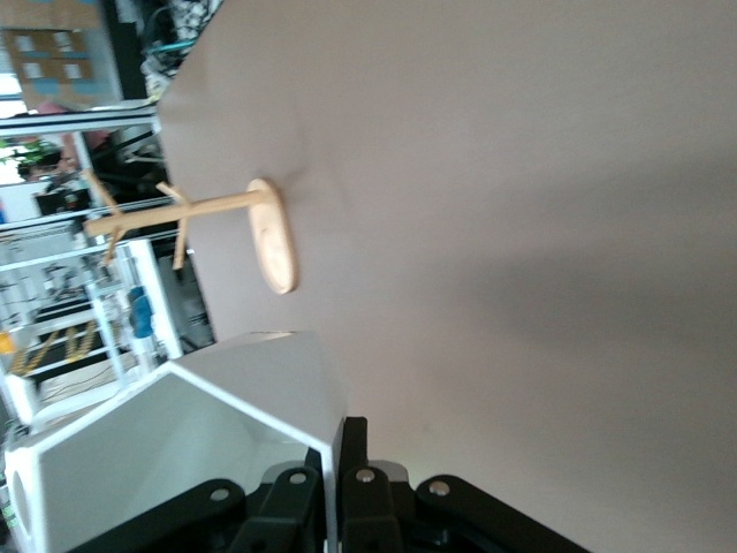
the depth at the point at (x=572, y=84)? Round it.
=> That's 0.32 m.
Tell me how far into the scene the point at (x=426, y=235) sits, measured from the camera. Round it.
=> The point at (x=426, y=235) sits about 0.50 m away.
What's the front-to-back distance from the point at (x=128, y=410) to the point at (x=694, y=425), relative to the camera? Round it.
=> Just about 0.15 m.
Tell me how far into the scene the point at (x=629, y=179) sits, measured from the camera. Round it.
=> About 0.31 m from the camera.
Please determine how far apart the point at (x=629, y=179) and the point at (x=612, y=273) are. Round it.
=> Best guess: 0.07 m.
